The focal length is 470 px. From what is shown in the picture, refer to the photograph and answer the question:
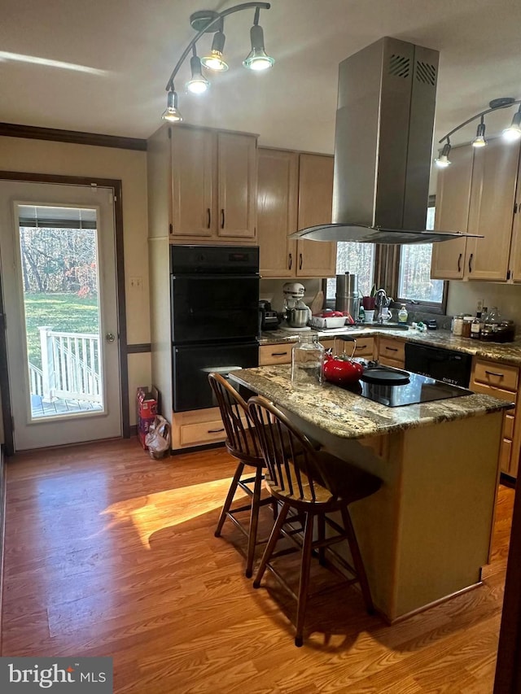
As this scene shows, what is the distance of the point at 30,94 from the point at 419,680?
3.52 metres

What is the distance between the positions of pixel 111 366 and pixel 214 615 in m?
2.44

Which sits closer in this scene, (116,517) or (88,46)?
(88,46)

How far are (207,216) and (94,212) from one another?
3.16ft

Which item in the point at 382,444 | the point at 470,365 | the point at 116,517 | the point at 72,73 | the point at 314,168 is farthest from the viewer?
the point at 314,168

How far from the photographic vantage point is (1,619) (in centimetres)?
207

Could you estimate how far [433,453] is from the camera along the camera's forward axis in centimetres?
200

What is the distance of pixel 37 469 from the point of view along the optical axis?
11.6 ft

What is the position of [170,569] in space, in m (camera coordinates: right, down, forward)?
(-0.46, 1.14, 2.41)

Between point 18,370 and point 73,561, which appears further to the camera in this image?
point 18,370

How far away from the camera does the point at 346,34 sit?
2.05 m

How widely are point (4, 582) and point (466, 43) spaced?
3.32 meters

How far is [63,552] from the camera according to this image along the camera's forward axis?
2.55m

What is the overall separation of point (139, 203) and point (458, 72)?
254cm

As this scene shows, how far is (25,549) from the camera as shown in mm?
2564

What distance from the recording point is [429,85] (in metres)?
2.27

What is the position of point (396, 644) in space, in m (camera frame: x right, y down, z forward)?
(0.56, 1.22, 1.94)

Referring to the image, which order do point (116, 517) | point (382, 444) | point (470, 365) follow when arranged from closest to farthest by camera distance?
point (382, 444) → point (116, 517) → point (470, 365)

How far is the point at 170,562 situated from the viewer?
247 centimetres

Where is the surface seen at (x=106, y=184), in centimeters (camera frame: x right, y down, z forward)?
(-124, -131, 379)

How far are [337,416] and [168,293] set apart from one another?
2051 millimetres

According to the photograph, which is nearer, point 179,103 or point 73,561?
point 73,561

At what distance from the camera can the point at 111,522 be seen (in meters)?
2.84
